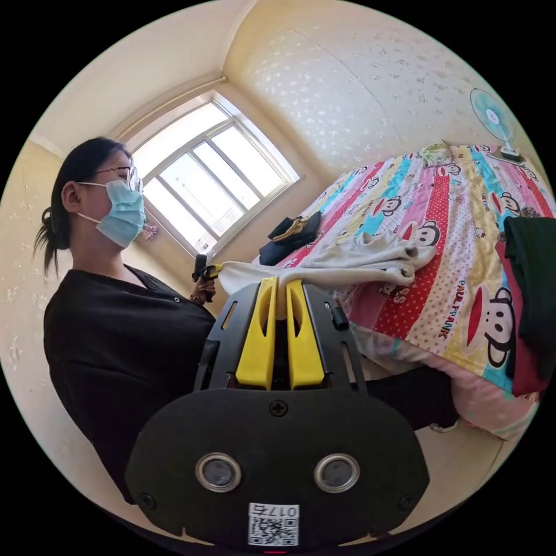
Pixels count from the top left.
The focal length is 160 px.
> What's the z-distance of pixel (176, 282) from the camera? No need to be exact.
Around 1.6 meters.
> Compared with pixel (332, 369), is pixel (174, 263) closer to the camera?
No.
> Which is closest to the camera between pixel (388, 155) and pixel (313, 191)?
Pixel (388, 155).
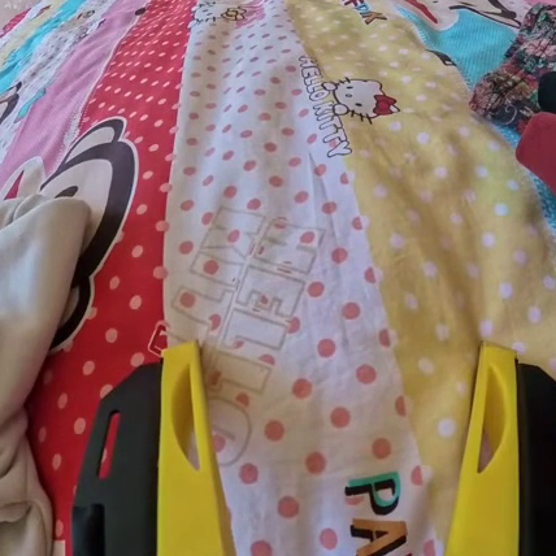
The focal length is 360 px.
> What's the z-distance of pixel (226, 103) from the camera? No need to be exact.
Around 0.3 meters.
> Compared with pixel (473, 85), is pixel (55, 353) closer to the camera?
Yes.
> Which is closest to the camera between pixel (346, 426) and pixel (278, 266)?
Pixel (346, 426).
